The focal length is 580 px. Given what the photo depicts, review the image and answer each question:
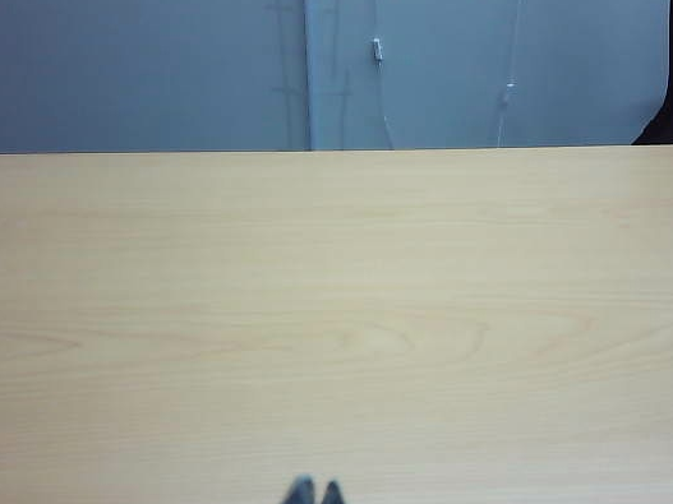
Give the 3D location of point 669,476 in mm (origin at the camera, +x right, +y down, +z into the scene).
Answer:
(167, 113, 278)

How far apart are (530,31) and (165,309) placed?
1.166 m

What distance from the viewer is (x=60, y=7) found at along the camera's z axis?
4.097ft

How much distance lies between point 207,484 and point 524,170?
0.513 metres

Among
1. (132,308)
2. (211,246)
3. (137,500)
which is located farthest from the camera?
(211,246)

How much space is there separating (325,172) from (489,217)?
0.207m

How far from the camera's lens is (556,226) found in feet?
1.741

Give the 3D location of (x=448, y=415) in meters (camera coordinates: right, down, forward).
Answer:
(0.064, 0.093, 0.322)

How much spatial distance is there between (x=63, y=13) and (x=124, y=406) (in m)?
1.164

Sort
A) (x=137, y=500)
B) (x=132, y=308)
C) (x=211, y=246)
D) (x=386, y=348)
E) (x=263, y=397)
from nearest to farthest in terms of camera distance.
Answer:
(x=137, y=500) → (x=263, y=397) → (x=386, y=348) → (x=132, y=308) → (x=211, y=246)

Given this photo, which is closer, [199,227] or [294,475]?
[294,475]

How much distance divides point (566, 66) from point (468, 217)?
3.192 ft

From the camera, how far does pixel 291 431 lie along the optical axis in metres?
0.317

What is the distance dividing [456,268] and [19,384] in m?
0.315

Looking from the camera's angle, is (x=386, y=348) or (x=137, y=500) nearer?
(x=137, y=500)

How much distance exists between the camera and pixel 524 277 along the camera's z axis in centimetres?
45.2

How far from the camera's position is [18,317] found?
0.429 meters

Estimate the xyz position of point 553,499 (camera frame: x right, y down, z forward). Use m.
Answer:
(0.104, 0.119, 0.270)

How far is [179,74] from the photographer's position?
132.5 centimetres

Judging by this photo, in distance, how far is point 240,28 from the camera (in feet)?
4.226

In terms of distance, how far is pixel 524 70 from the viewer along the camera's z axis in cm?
134.6

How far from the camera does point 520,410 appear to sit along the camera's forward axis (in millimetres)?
324

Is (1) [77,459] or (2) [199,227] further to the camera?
(2) [199,227]
